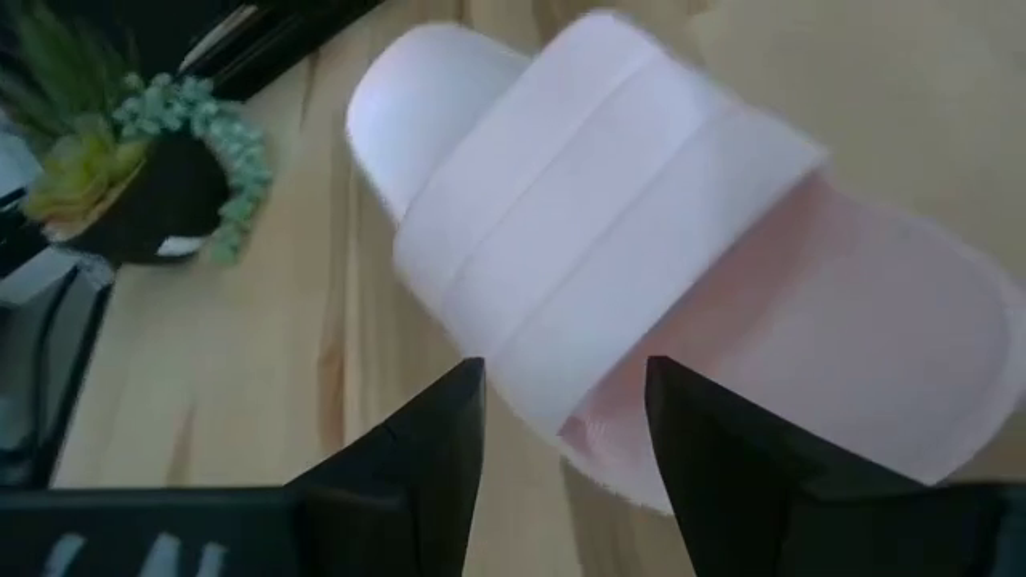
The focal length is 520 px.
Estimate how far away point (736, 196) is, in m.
0.106
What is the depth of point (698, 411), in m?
0.081
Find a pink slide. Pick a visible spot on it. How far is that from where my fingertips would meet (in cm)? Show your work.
Where the fingertips would meet: pixel (574, 378), depth: about 10.9 cm
Pink slide: pixel (629, 225), depth: about 11.3 cm
Forward = object depth - fingertip depth = 11.3 - 10.9 = 0.4 cm
Right of the fingertips: about 1.2 cm
Down from the fingertips: about -3.3 cm
Total distance = sqrt(forward^2 + right^2 + down^2) = sqrt(0.4^2 + 1.2^2 + (-3.3)^2) = 3.5 cm
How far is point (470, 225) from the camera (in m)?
0.130
